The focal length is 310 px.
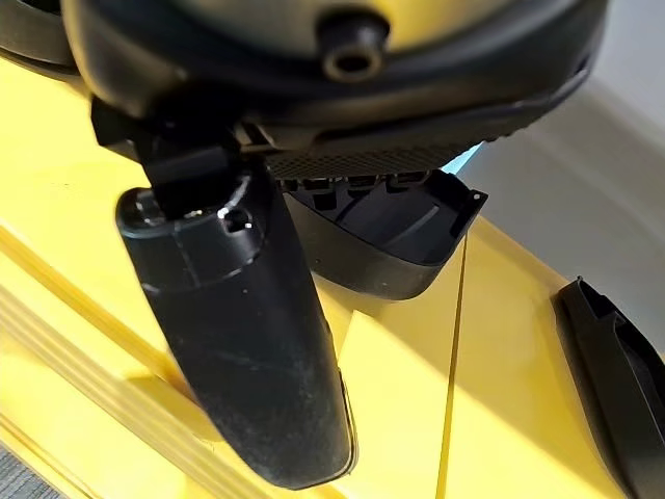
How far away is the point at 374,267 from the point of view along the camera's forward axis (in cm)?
18.4

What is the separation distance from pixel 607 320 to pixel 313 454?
0.34m

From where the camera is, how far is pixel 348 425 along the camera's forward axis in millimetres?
86

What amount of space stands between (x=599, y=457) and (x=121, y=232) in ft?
1.10

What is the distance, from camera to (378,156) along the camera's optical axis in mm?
65

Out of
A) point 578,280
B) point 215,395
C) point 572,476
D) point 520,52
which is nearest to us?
point 520,52

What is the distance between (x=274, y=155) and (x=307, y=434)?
0.203 ft

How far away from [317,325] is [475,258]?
34.0 cm

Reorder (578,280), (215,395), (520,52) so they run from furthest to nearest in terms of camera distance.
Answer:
(578,280), (215,395), (520,52)

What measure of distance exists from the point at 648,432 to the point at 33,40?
0.49m

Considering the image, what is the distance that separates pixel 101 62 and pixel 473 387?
24.7 cm

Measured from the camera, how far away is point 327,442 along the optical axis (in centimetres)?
7.7

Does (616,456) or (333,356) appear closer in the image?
(333,356)

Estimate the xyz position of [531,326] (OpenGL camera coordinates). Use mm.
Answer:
(203, -69, -319)

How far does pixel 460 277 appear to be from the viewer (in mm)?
317

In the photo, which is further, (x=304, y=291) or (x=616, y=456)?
(x=616, y=456)

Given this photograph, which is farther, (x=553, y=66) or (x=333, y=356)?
(x=333, y=356)

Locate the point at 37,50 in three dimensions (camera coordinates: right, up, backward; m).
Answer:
(-0.189, 0.134, -0.196)

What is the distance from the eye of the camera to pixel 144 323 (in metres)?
0.14

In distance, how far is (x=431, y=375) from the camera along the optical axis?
8.08 inches

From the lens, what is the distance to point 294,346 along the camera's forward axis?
0.06 meters

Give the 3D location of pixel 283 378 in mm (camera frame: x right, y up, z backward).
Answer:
(-10, -24, -63)

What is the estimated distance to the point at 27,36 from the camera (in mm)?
189
